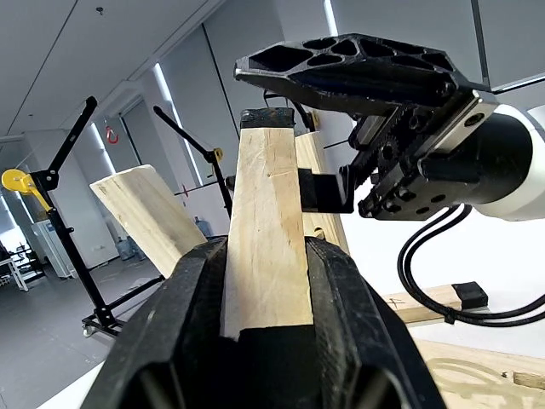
How much extra distance from the camera does point x=84, y=390 have compared with the held leg at x=263, y=238? Answer: 0.257 m
depth of point x=282, y=175 Answer: 0.108 m
Given point x=479, y=175 and point x=287, y=226, return the one closer to the camera. Answer: point x=287, y=226
Not the pixel distance, the real one: how far is point x=420, y=79 from the held leg at x=263, y=238? Answer: 0.088 m
how far away is point x=262, y=290 from the camera in this shot Answer: 0.081 m
Depth to point x=420, y=79, please. Answer: 0.102 m
Need depth of point x=419, y=169 from the camera. Answer: 0.119 m
Could you tell me how far apart point x=479, y=175 and point x=84, y=390 really are? Answer: 0.492 m
